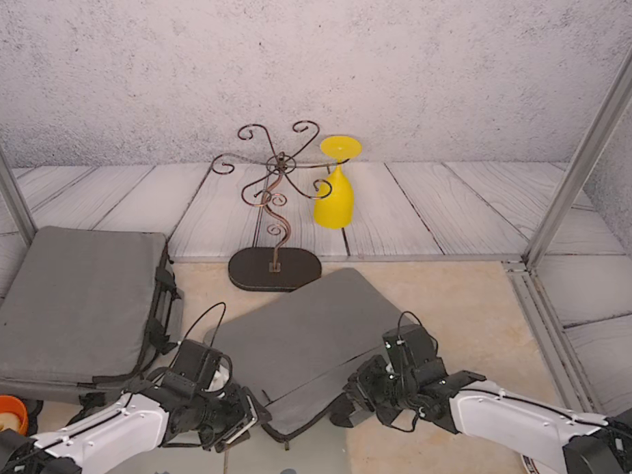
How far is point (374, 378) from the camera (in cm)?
83.2
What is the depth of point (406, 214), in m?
1.186
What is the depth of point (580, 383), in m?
1.067
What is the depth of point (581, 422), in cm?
51.5
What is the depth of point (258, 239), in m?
1.235
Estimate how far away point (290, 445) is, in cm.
88.1
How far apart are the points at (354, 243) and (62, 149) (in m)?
0.685
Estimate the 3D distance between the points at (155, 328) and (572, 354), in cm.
89.0
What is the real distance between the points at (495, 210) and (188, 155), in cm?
69.9
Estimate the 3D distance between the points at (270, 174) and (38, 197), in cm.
54.2
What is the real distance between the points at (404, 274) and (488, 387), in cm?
59.7
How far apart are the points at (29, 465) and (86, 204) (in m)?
0.777
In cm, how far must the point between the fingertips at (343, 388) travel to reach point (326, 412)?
5.4
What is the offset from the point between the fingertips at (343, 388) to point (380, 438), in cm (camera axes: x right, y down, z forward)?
7.0, 9.2, 1.1
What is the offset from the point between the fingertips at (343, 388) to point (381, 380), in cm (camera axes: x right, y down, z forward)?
4.2, -3.3, -11.2
